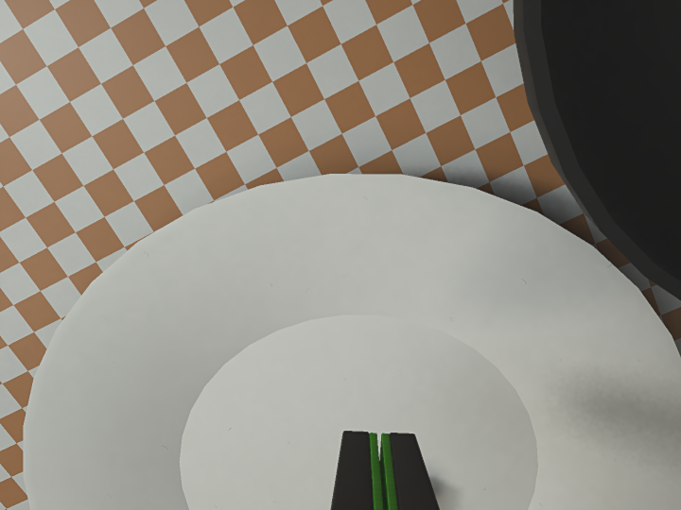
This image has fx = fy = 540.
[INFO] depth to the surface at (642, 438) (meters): 0.17
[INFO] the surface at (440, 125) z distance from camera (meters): 0.15
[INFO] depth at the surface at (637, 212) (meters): 0.13
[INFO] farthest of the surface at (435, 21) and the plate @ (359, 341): plate @ (359, 341)
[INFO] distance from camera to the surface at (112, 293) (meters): 0.15
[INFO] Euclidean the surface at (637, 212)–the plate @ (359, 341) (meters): 0.08
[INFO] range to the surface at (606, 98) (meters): 0.14
